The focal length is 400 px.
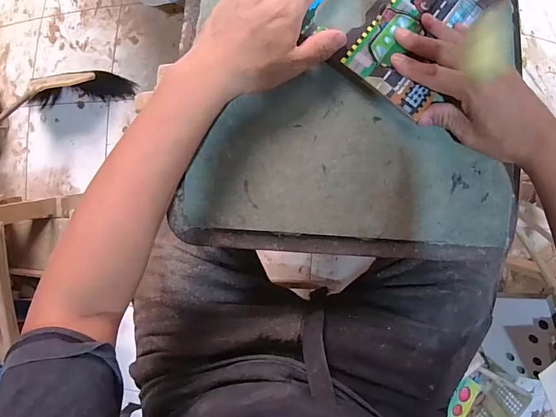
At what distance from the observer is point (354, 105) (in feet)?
1.23

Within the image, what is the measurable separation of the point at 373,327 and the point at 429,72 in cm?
29.2

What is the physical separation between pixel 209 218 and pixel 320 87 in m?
0.17

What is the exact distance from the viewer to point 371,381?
434mm

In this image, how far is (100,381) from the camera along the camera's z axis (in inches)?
10.16

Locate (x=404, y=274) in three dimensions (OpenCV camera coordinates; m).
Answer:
(0.155, 0.081, 0.474)

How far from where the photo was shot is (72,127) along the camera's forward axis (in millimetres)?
1064

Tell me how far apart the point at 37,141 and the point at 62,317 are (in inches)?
40.51

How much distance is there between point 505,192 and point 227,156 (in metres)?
0.29

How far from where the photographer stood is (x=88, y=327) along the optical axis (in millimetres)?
278

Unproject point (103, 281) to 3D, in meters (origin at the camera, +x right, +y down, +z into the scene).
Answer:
(-0.134, 0.055, 0.285)

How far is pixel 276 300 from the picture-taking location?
465mm

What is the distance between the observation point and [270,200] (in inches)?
15.06

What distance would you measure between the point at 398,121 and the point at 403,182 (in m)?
0.06

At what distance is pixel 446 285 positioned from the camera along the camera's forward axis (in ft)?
1.45

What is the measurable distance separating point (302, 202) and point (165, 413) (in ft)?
1.02

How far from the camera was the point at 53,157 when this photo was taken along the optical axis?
1073 millimetres

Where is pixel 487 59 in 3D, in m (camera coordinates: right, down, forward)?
(0.181, -0.132, 0.301)
